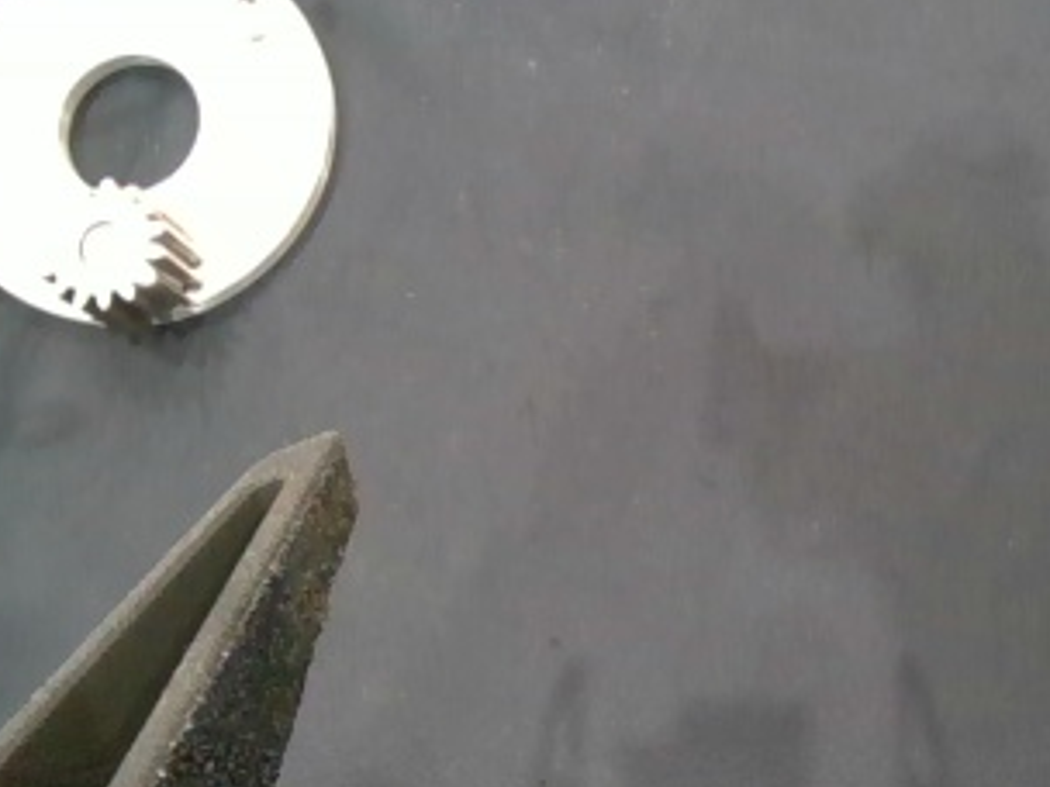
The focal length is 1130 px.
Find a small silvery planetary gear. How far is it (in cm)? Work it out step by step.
Pixel: (126, 274)
Edges: (101, 324), (160, 210)
Apparent size = sqrt((160 - 101)**2 + (324 - 210)**2) = 128 px
Physical size ~ 4.0 cm
Depth = focal length * physical size / apparent size = 1130 * 4.0 / 128 = 35.3 cm
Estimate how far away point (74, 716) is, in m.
0.09
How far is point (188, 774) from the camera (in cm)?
8.4
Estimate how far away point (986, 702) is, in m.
0.35
